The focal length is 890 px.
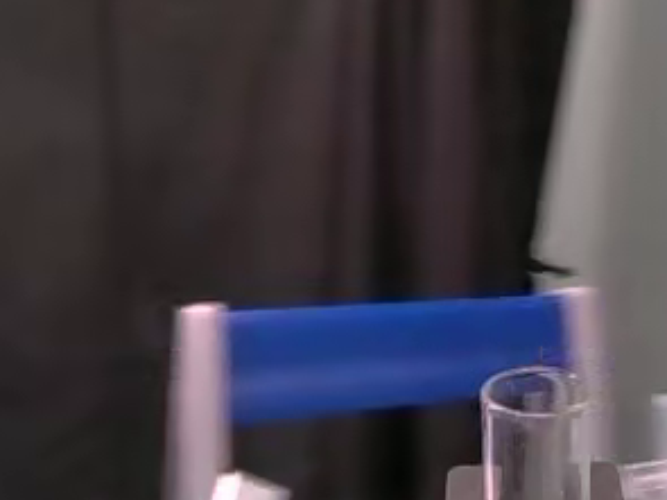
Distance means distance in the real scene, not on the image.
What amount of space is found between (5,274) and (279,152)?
378 millimetres

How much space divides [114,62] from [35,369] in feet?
1.31

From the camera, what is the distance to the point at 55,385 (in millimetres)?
1205

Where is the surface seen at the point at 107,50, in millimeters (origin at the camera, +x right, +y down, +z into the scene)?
(-278, -250, 1153)

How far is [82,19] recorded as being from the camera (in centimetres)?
115.8

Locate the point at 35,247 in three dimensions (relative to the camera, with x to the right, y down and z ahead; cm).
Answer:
(-36.7, -0.6, 118.9)

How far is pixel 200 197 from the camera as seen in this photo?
1.18 metres

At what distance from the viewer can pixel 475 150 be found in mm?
1033

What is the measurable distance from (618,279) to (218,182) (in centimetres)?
51.9

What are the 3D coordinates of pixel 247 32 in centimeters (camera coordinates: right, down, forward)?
(-10.5, -27.3, 113.0)

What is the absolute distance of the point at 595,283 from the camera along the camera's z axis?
1106 millimetres

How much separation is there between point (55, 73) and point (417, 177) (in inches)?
18.77

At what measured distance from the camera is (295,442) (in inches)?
40.79

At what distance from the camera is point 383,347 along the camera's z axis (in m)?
0.69

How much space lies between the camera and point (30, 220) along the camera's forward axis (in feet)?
3.89

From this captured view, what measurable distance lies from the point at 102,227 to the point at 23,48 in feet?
0.79

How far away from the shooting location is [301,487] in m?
1.04
